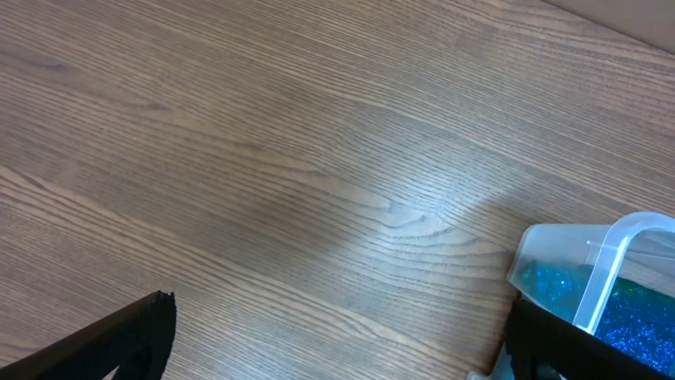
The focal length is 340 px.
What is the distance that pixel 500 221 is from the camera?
1.168 ft

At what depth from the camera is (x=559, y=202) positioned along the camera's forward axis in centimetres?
35.6

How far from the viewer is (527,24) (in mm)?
354

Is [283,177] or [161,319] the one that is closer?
[161,319]

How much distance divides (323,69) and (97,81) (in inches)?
9.36

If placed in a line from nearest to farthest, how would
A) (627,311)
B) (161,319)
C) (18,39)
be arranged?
(161,319) → (627,311) → (18,39)

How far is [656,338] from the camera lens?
33.3 cm

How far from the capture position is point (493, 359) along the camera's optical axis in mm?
357

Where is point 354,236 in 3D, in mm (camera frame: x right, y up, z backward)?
(16, -47, -356)

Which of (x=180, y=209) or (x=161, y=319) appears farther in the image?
(x=180, y=209)

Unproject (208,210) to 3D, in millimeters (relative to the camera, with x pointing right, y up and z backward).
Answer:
(-137, -20, -357)

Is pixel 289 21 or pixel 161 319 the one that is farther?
pixel 289 21

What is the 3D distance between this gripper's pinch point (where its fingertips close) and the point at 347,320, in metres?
0.28

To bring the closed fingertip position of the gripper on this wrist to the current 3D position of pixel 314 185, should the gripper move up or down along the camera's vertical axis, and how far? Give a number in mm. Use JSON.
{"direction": "up", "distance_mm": 40}

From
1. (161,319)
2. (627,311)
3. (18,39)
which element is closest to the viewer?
(161,319)

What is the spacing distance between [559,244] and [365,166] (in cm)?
18.9

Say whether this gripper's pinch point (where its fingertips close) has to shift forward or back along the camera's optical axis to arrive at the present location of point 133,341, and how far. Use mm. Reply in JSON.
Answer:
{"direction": "back", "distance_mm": 18}

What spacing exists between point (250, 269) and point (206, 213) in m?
0.07

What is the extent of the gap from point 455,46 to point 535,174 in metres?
0.16

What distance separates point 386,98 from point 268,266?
213 millimetres

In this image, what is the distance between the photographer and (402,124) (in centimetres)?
35.5

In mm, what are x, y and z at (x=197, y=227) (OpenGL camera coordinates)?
(-148, -37, -357)

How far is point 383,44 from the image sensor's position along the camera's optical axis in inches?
13.97

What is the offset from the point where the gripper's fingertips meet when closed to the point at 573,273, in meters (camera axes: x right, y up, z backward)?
(0.176, -0.028, -0.160)

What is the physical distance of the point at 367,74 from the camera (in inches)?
13.99

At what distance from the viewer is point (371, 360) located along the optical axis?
0.36 m

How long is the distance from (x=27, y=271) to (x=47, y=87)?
0.20 meters
